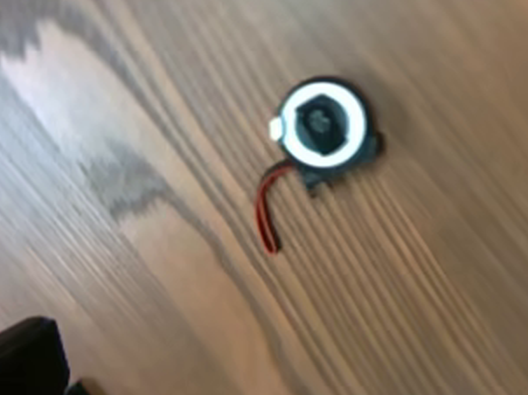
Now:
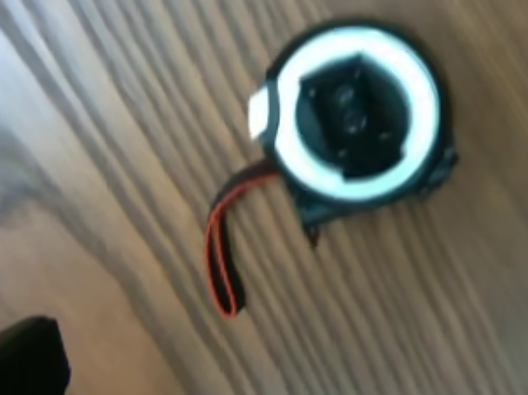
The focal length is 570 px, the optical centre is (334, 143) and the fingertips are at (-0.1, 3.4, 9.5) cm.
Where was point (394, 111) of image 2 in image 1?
[341, 119]
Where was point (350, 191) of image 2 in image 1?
[326, 161]
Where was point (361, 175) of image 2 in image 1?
[329, 152]
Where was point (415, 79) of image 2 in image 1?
[350, 102]
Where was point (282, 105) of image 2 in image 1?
[287, 123]
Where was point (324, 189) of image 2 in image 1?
[312, 162]
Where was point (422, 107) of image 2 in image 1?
[355, 115]
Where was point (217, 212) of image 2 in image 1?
[260, 191]
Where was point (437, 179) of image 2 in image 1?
[370, 152]
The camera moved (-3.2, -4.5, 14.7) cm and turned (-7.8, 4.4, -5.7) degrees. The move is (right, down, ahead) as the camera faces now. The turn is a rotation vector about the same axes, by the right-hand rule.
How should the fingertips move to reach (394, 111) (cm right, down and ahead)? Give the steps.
Match in image 1: (341, 119)
Lens distortion: small
Without the rotation = (341, 119) rotated by (7.8, -4.4, 5.7) degrees = (303, 39)
Parallax in x = 303 - 394 = -91 px
Pixels from centre = 303 - 334 = -31 px
Depth = (focal length · move right - pixels from centre · move ahead) / parallax = (570 · (-3.2) - (-31) · 14.7) / (-91) = (-1824 - (-455.7)) / (-91) = -1368.3 / (-91) = 15.0 cm
Right of the camera = (x - centre x) · depth / focal length = (394 - 334) · 15.0 / 570 = 1.6 cm
Down from the camera = (y - centre y) · depth / focal length = (111 - 143) · 15.0 / 570 = -0.8 cm
From the fingertips = (right, down, depth) - fingertips = (1.6, -0.8, 15.0) - (-0.1, 3.4, 9.5) = (1.7, -4.2, 5.5) cm
If I closed now, would that point be between the fingertips? no
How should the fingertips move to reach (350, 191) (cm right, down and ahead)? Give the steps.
Match in image 1: (326, 161)
Lens distortion: small
Without the rotation = (326, 161) rotated by (7.8, -4.4, 5.7) degrees = (284, 80)
Parallax in y = 80 - 191 = -111 px
Pixels from centre = 80 - 143 = -63 px
Depth = (focal length · move down - pixels from centre · move ahead) / parallax = (570 · (-4.5) - (-63) · 14.7) / (-111) = (-2565 - (-926.1)) / (-111) = -1638.9 / (-111) = 14.8 cm
Right of the camera = (x - centre x) · depth / focal length = (350 - 334) · 14.8 / 570 = 0.4 cm
Down from the camera = (y - centre y) · depth / focal length = (191 - 143) · 14.8 / 570 = 1.2 cm
From the fingertips = (right, down, depth) - fingertips = (0.4, 1.2, 14.8) - (-0.1, 3.4, 9.5) = (0.5, -2.2, 5.3) cm
If I closed now, would that point be between the fingertips? no
